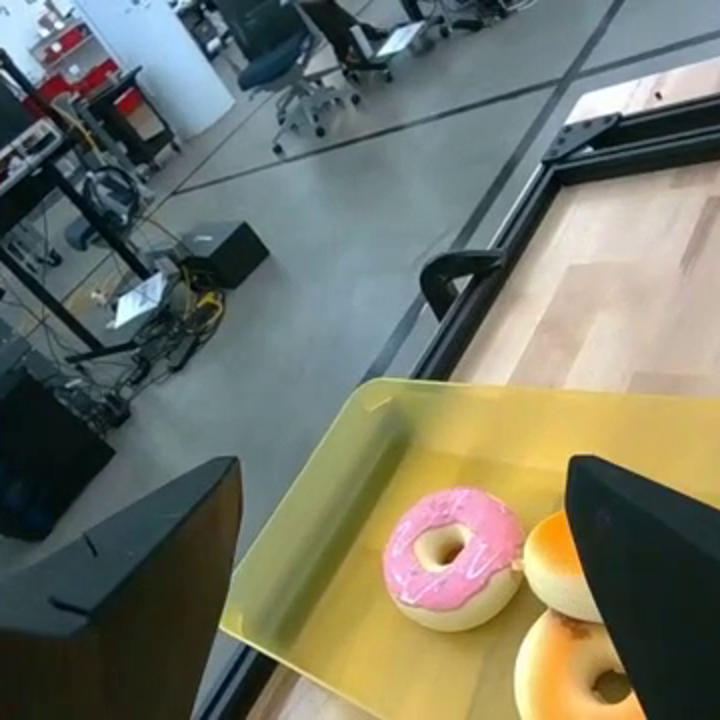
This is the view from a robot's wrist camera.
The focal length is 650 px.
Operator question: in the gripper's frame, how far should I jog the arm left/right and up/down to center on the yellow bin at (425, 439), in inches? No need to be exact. right: 2 in, down: 6 in
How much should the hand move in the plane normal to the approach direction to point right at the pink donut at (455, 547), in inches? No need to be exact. right: 2 in, down: 7 in
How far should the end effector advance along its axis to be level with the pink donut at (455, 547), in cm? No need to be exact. roughly 22 cm
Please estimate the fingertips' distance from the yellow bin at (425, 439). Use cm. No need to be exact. roughly 35 cm
